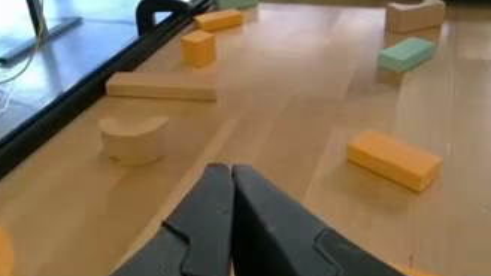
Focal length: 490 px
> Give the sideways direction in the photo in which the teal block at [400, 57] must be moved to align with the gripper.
Left
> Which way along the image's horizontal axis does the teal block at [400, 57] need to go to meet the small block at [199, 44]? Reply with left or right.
Left
